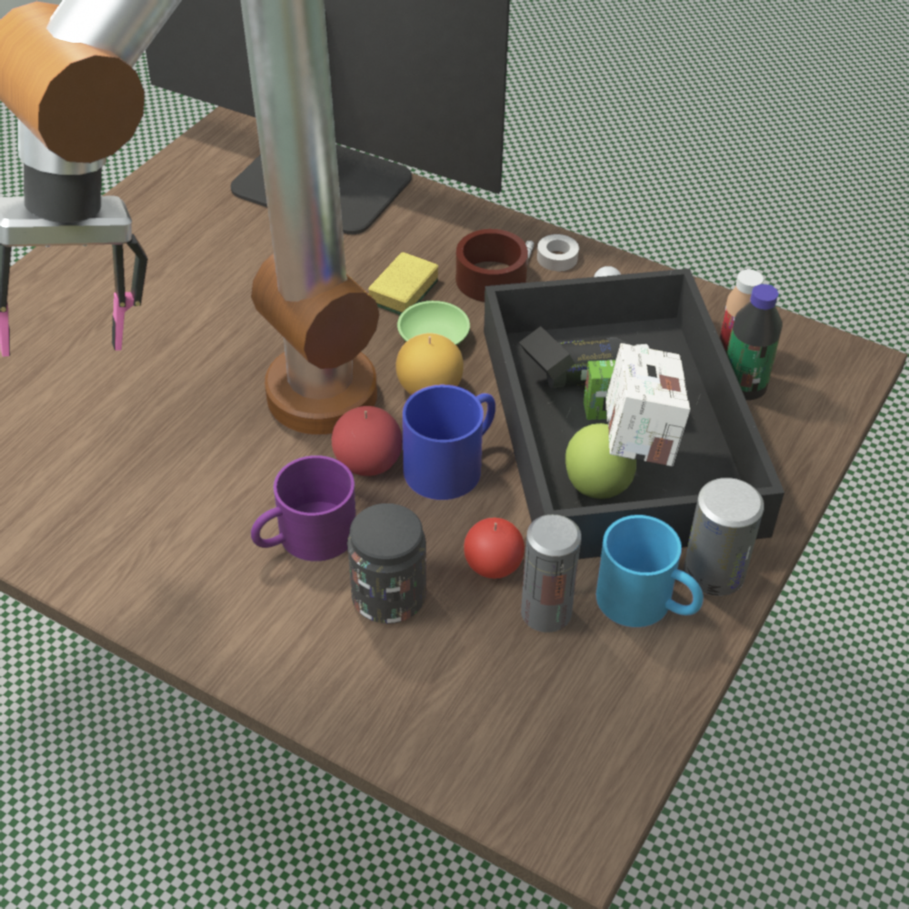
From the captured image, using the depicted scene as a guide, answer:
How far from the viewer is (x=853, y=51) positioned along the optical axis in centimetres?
377.4

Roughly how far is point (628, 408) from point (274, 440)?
43.3 centimetres

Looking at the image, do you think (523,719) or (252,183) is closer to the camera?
(523,719)

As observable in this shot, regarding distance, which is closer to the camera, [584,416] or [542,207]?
[584,416]

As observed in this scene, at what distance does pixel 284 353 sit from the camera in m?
1.617

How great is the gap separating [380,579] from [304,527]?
12.3 cm

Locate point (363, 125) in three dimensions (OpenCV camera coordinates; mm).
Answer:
(-122, -441, 1863)

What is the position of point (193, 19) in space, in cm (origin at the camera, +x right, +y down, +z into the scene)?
(-35.4, -58.8, 188.0)

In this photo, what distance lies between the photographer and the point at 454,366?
5.380 ft

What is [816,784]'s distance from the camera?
2.237m

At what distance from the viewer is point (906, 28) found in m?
3.860

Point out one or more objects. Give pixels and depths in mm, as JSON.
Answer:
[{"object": "box", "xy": [646, 404], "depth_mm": 1452}]

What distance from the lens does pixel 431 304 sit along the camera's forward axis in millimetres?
1768

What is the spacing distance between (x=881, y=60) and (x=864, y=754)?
7.189ft

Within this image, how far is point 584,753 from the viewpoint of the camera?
53.11 inches

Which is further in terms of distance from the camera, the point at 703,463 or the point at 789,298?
the point at 789,298

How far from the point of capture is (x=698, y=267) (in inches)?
123.26

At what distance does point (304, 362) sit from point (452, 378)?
0.178m
